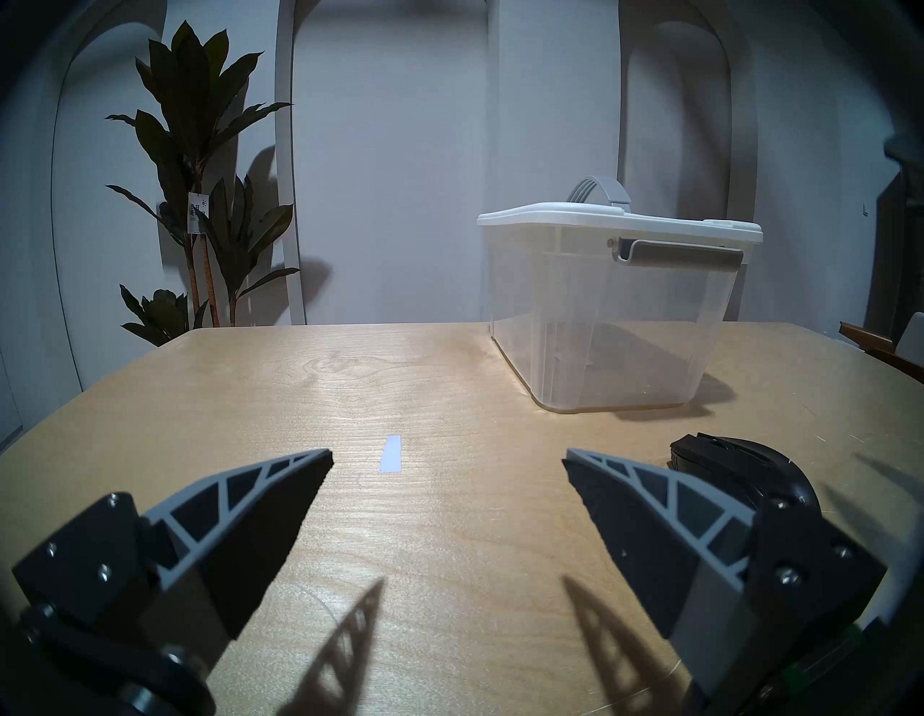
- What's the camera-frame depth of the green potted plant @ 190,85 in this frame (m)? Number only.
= 0.768
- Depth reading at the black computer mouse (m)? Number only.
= 0.169
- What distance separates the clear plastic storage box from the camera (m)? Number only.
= 0.267
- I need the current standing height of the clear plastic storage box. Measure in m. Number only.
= 0.163
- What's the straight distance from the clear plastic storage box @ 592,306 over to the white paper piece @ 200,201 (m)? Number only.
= 1.224
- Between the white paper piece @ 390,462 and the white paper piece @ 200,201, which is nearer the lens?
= white paper piece @ 390,462
